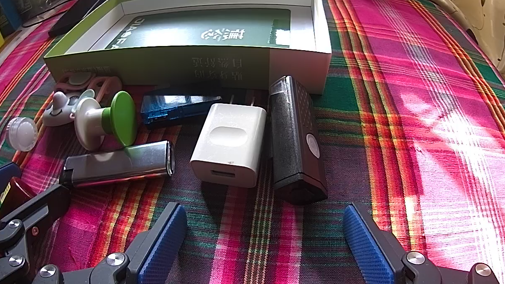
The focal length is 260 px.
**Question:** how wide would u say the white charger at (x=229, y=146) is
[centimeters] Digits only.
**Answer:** 3.2

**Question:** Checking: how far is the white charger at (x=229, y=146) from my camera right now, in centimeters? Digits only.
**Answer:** 12.3

